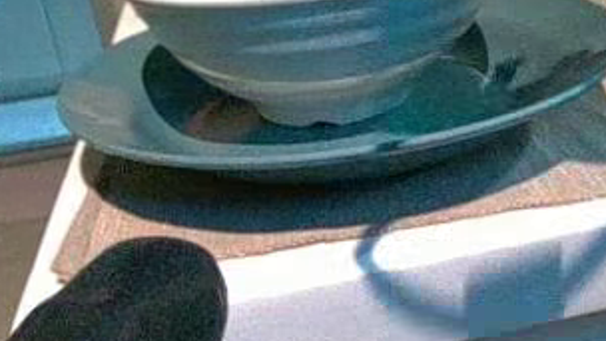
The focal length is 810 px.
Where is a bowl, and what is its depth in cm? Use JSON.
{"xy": [280, 18], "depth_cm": 28.3}
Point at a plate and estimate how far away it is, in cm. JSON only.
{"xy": [541, 44], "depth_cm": 38.3}
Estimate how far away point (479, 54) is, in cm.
39.9
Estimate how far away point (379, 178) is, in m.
0.307
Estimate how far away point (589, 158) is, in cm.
30.9
